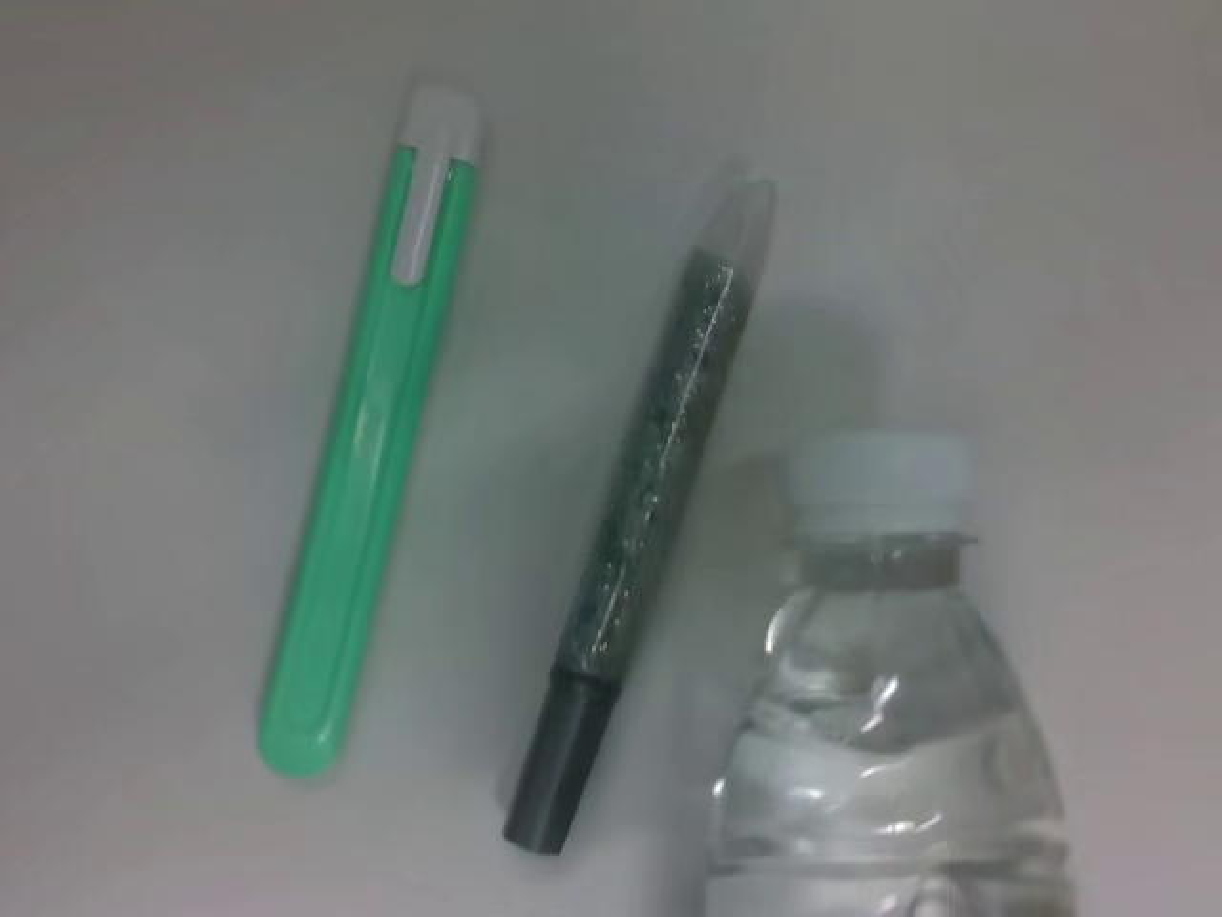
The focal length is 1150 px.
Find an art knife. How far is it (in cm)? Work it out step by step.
Pixel: (361, 461)
Edges: (292, 774), (454, 92)
Span in pixels = sqrt((454 - 292)^2 + (774 - 92)^2) = 701 px
Actual span ≈ 13.2 cm
Distance = focal length * actual span / span in pixels = 1150 * 13.2 / 701 = 21.7 cm
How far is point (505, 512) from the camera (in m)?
0.223
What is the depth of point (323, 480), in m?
0.218
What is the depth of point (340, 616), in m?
0.216
